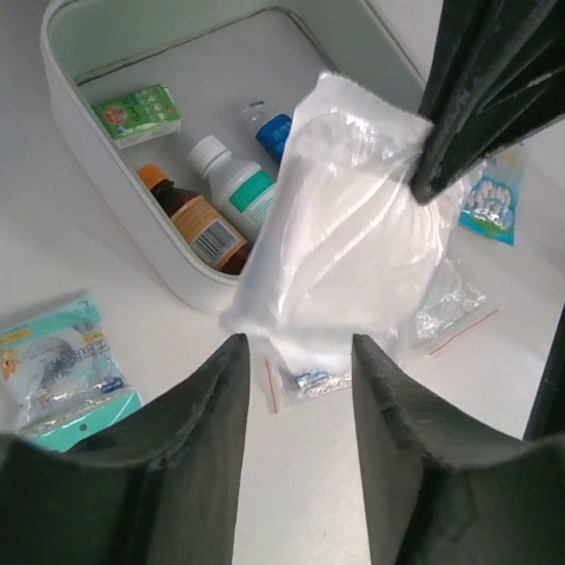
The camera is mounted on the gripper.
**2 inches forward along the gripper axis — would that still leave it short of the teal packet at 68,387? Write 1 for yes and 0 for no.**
1

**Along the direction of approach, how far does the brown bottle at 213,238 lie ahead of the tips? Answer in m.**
0.163 metres in the pointing direction.

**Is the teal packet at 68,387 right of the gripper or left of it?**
Left, I think.

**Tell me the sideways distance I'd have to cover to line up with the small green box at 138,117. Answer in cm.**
Around 12.0 centimetres left.

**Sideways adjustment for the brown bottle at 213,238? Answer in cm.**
6.0 centimetres left, roughly.

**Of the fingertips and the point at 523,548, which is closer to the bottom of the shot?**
The point at 523,548 is nearer the bottom of the shot than the fingertips.

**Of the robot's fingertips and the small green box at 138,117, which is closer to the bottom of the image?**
The robot's fingertips are closer to the bottom edge than the small green box at 138,117.

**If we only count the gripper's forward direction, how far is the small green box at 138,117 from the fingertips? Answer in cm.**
25.0 centimetres ahead.

